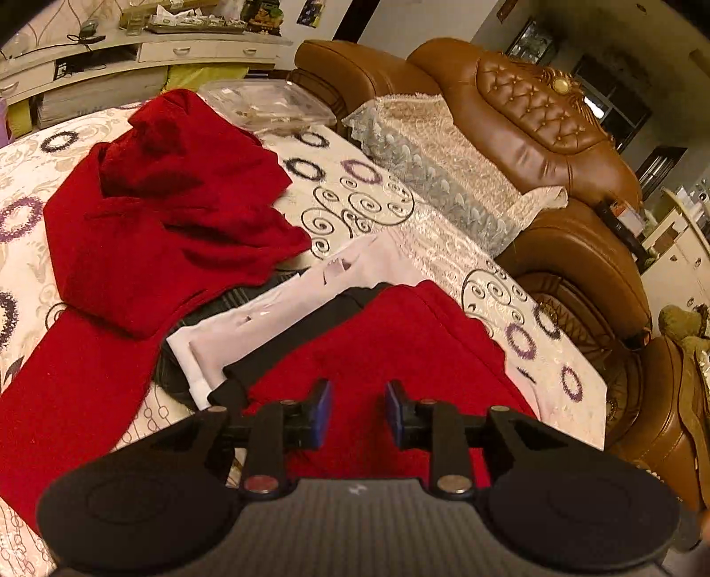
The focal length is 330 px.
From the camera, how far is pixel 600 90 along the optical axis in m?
3.039

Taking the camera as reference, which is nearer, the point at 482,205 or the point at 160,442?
the point at 160,442

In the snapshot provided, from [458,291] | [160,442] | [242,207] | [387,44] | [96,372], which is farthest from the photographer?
[387,44]

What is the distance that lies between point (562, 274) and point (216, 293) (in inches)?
38.59

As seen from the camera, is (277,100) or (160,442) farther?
(277,100)

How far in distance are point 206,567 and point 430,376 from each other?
0.149m

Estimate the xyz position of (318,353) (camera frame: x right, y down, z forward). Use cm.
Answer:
(-1.9, 2.2, 15.7)

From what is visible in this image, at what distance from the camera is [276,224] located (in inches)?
11.19

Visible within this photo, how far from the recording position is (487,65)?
1220 millimetres

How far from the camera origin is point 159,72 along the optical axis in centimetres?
112.3

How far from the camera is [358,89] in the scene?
0.985m

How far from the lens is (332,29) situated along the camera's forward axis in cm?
193.3

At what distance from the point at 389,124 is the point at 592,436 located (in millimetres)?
1047

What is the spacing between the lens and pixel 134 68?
0.963 metres

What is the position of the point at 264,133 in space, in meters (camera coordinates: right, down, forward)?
(-0.140, -0.259, 0.427)

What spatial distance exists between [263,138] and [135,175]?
25.9cm

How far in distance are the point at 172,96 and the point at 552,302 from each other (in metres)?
1.083

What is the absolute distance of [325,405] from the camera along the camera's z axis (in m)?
0.112

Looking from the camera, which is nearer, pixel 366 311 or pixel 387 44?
pixel 366 311

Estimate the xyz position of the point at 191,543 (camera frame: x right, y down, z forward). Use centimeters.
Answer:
(-2.8, 3.9, 3.9)

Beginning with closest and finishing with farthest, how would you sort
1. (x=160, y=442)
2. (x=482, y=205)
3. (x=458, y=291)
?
(x=160, y=442), (x=458, y=291), (x=482, y=205)

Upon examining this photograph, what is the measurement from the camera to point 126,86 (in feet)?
3.358

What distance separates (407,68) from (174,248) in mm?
1486
